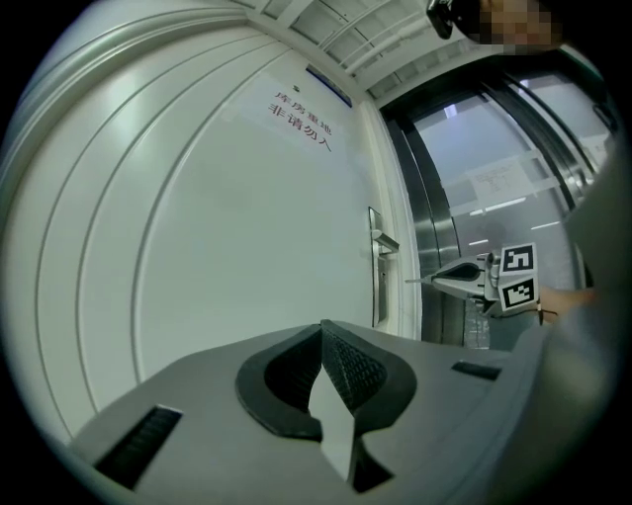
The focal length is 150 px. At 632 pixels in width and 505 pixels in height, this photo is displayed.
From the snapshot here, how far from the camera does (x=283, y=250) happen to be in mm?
222

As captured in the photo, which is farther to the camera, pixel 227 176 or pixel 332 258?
pixel 332 258

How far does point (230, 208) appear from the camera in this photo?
0.180 m

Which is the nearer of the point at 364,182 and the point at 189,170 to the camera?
the point at 189,170

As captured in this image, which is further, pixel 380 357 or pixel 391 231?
pixel 391 231

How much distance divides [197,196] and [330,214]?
0.775 ft

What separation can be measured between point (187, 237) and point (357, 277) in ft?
1.035

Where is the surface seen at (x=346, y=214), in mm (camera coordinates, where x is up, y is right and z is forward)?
(89, 72, 342)

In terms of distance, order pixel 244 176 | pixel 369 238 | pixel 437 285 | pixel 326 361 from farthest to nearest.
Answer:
1. pixel 369 238
2. pixel 437 285
3. pixel 244 176
4. pixel 326 361

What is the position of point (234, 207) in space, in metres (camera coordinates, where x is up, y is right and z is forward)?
(0.061, -0.110, 0.183)

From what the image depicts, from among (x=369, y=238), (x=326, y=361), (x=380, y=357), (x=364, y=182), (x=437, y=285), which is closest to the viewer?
(x=380, y=357)

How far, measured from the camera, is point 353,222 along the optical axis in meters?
0.354

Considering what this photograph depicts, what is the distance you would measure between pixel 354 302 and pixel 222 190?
0.317 meters

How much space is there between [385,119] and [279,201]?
1342 mm

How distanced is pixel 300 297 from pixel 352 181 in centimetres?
34.3

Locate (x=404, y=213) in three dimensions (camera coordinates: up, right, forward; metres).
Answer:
(0.140, 0.320, 0.484)

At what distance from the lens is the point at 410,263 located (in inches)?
17.42

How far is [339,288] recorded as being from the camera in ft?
0.939

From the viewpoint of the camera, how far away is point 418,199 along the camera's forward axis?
0.677 meters

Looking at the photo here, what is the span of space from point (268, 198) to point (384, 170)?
1.670 ft

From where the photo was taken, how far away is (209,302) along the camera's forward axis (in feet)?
0.482

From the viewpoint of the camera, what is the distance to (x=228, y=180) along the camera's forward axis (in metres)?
0.180

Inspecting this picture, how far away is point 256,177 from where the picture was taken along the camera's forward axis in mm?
209
